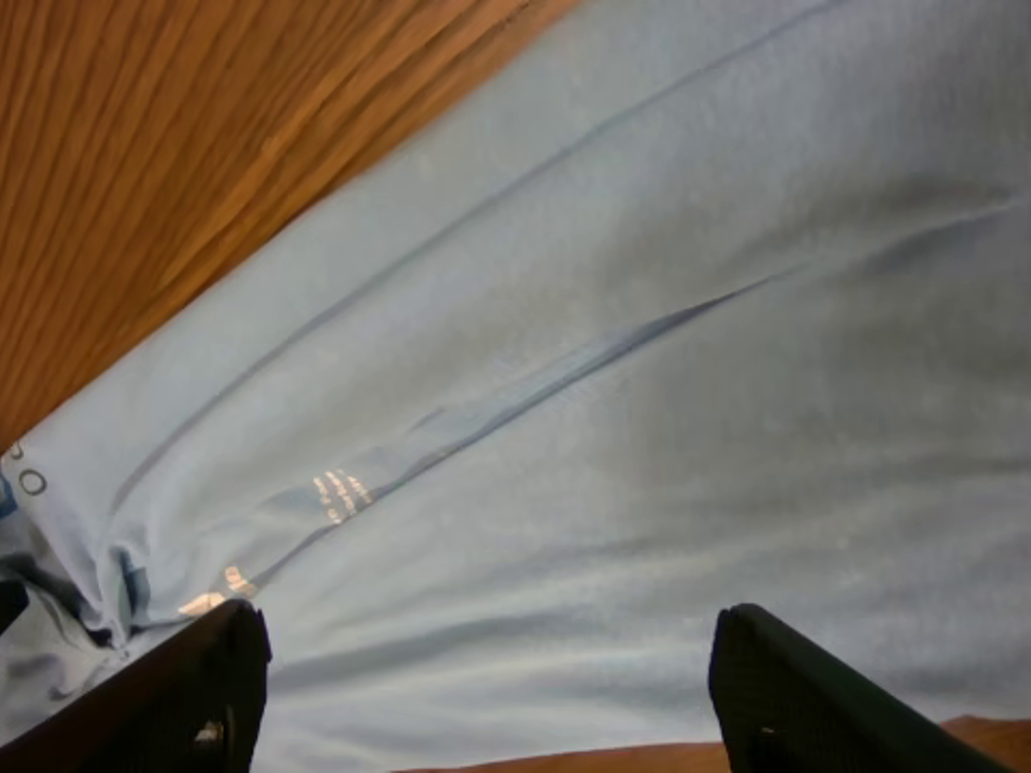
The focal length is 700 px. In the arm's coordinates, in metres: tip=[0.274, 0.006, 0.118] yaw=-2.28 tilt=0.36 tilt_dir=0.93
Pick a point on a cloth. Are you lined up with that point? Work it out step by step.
Cloth: pixel (712, 344)
Spot straight below the gripper: (645, 326)
Gap right in the image: about 0.019 m
Gap up in the image: about -0.002 m
Image right, in the arm's axes = (cos(yaw), sin(yaw)) = (cos(-2.28), sin(-2.28)) = (-0.651, -0.759)
Image up, in the arm's axes = (-sin(yaw), cos(yaw)) = (0.759, -0.651)
Move = gap right * image right + gap up * image up = 0.019 * (-0.651, -0.759) + (-0.002) * (0.759, -0.651) = (-0.014, -0.013) m
Target = tip + move = (0.274, 0.006) + (-0.014, -0.013) = (0.260, -0.007) m
Length of the move = sqrt((-0.014)^2 + (-0.013)^2) = 0.019 m
Lined up (within 0.02 m)? 0.019 < 0.02, so yes
